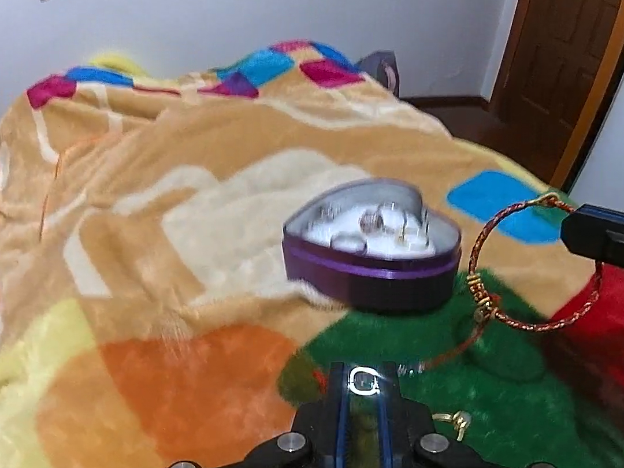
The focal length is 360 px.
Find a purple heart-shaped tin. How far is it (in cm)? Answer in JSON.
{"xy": [373, 264], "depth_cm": 17.5}
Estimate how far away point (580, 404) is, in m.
0.16
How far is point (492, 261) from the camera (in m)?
0.22
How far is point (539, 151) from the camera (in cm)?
174.4
